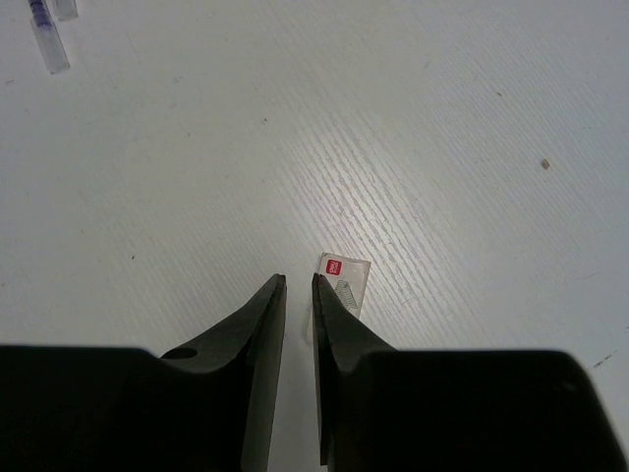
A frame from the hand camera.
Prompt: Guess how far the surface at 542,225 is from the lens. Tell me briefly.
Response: The surface at 542,225 has a depth from the camera of 24.5 cm.

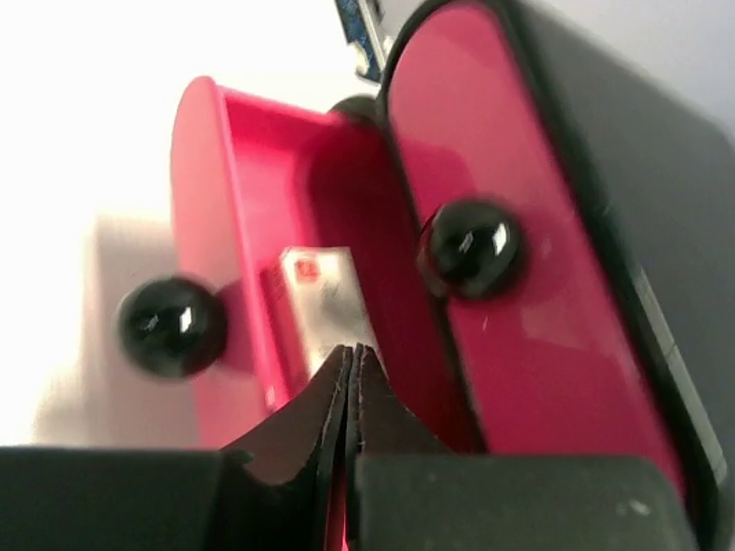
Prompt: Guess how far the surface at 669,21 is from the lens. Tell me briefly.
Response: The surface at 669,21 has a depth from the camera of 32.3 cm.

